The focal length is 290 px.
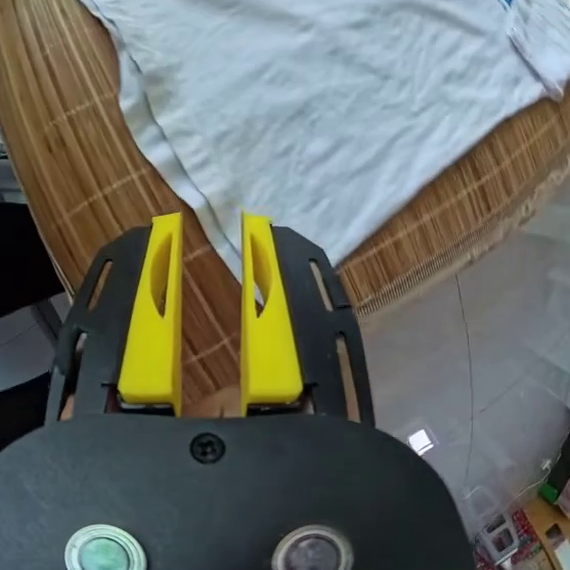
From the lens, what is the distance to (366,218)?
0.972ft

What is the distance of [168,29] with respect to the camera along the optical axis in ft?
0.668

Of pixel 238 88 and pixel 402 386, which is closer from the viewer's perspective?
pixel 238 88

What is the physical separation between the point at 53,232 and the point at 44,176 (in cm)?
6.1

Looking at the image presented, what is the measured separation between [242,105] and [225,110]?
17 millimetres

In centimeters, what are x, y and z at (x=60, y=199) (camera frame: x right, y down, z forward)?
(-22.1, -8.0, 21.5)

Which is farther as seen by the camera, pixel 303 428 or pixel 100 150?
pixel 100 150

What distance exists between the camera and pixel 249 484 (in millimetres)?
48

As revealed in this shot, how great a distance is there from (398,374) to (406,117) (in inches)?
46.20

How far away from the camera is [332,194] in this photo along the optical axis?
11.16 inches

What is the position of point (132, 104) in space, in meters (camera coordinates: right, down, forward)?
(-0.141, -0.172, 0.209)

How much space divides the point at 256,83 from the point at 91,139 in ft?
0.584

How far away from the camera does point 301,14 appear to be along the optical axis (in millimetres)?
229

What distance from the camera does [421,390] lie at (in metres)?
1.289

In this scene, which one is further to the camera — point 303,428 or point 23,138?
point 23,138

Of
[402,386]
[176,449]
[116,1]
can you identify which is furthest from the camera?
[402,386]

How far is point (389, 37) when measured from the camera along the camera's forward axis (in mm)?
247

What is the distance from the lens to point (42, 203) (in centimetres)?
21.1

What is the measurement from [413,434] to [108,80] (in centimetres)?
173.9

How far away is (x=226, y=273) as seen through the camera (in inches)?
11.18

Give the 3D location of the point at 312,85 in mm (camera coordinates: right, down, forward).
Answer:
(39, -200, 249)

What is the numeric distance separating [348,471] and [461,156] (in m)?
0.383

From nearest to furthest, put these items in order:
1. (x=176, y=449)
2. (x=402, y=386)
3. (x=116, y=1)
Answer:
(x=176, y=449)
(x=116, y=1)
(x=402, y=386)
